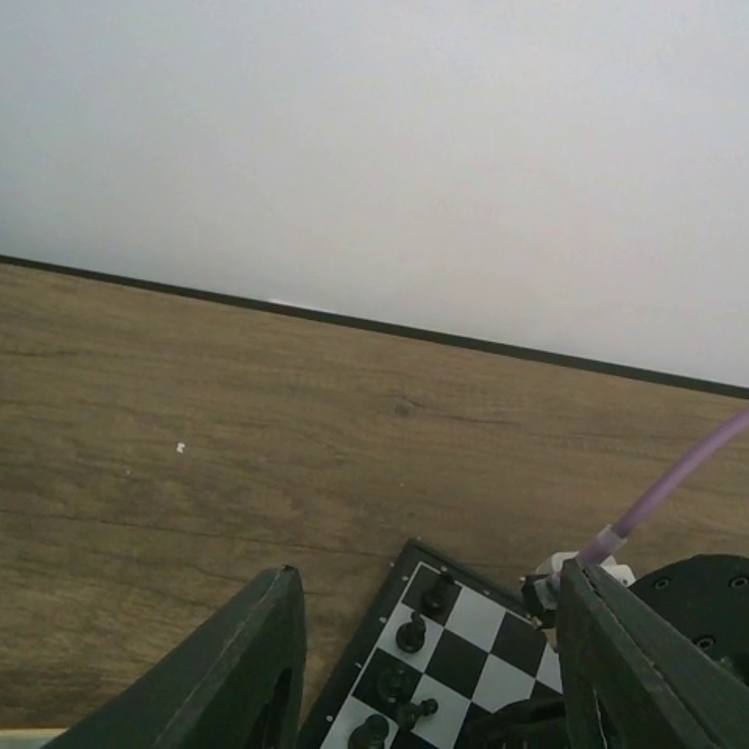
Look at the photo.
distance left right from fingers to the board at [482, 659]? Roughly is fine. Use a full sentence.
The lateral offset of the board from the gripper fingertips is 3 centimeters to the right.
Along the gripper's pointing direction, would the board lie beyond a 40 centimeters advance?
No.
I'd like the distance from the camera to the small black pawn at [434, 599]. Roughly is fine. Use a full sentence.
The camera is separated from the small black pawn at [434, 599] by 39 centimeters.
